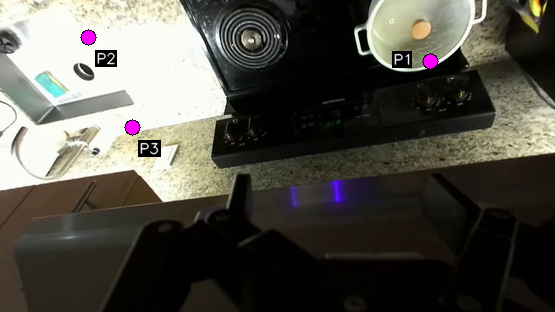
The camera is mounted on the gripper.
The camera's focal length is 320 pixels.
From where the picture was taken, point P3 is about 134 cm away.
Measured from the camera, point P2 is 108 cm away.
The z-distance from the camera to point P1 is 84 cm.
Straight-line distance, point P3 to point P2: 38 cm.
